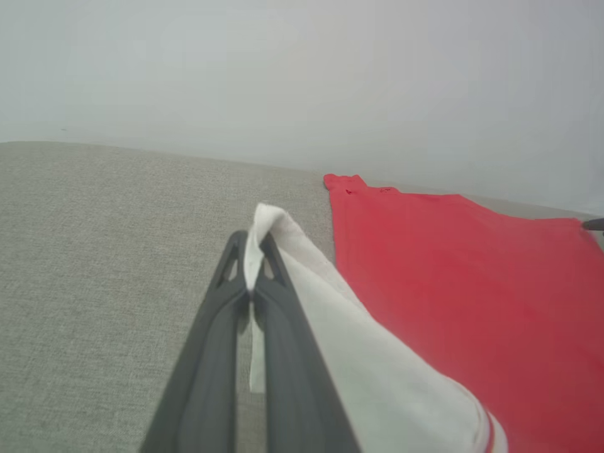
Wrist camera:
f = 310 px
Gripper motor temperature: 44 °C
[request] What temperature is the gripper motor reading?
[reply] The gripper motor is reading 44 °C.
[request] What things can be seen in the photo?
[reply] A gripper, white cloth, red cloth, grey surface and pale wall
[request] From this vantage point, how far off is the pale wall at x=242, y=76? (in m)
[reply] 0.498 metres
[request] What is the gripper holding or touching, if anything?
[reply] A piece of white cloth
[request] Which one is farther, camera-wise: the spot at pixel x=128, y=369 or the spot at pixel x=116, y=63?
[reply] the spot at pixel x=116, y=63
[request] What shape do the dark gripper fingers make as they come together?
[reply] A narrow, pointed wedge
